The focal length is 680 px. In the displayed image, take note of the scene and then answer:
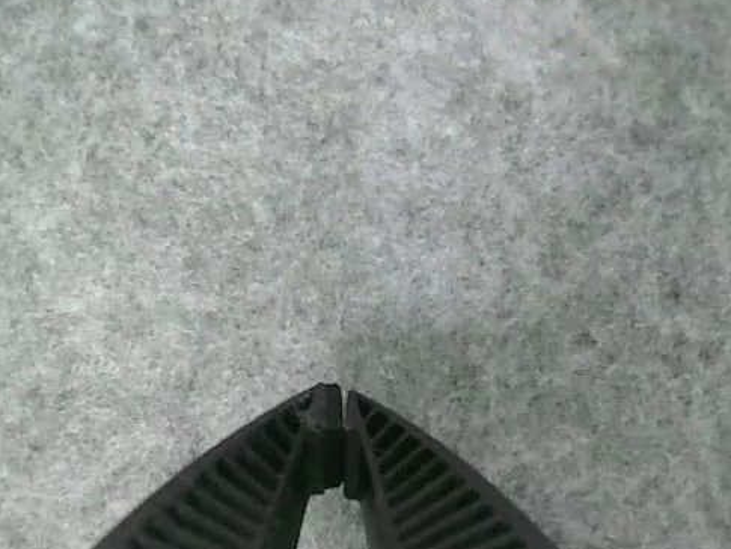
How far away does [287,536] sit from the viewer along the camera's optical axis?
0.099 meters

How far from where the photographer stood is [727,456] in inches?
5.06

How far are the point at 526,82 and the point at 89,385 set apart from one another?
109mm

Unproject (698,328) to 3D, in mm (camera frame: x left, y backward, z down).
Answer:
(-65, -132, 11)

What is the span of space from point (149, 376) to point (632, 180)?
10.5 cm

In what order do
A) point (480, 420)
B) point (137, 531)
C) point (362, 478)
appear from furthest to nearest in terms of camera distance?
1. point (480, 420)
2. point (362, 478)
3. point (137, 531)

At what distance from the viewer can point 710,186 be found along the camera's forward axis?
134 mm

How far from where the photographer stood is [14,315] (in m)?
0.143

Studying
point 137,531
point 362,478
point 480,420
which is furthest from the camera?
point 480,420

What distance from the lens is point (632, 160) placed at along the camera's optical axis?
0.447 feet

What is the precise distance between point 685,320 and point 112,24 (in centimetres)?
13.3

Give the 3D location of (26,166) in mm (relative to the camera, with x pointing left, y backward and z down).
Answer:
(71, -147, -23)

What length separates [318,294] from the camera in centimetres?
13.8

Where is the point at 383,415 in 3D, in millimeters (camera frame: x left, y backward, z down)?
(-3, -118, 25)

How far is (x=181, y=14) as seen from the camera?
14.8 centimetres

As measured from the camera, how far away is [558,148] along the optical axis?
13.8 centimetres

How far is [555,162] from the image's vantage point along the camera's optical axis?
0.137 metres

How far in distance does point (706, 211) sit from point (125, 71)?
123 millimetres

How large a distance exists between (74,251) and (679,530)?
0.133 m

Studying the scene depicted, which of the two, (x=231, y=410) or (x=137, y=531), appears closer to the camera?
(x=137, y=531)

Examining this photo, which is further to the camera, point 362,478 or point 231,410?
point 231,410

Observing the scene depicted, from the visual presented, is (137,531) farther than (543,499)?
No

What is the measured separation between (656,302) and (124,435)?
0.361 ft
